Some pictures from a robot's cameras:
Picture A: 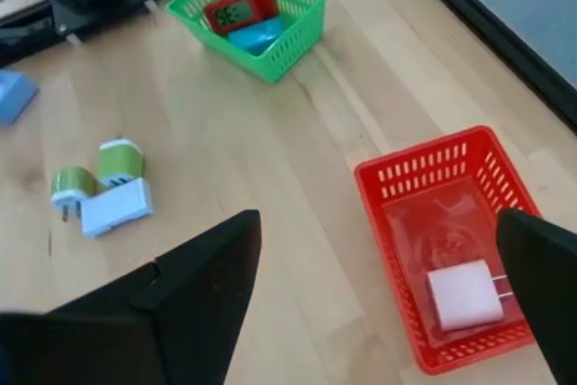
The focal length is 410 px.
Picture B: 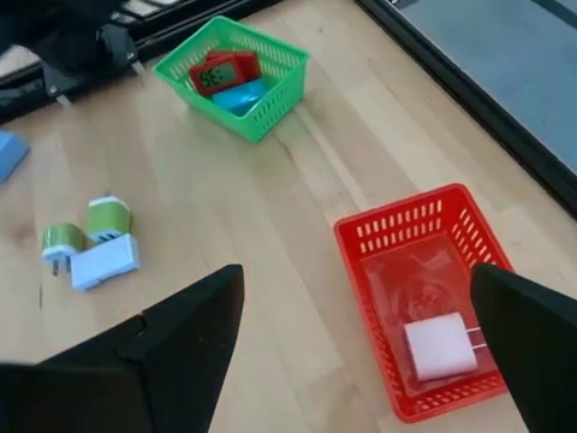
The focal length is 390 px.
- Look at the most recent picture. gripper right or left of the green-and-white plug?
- right
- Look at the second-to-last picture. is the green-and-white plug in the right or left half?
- left
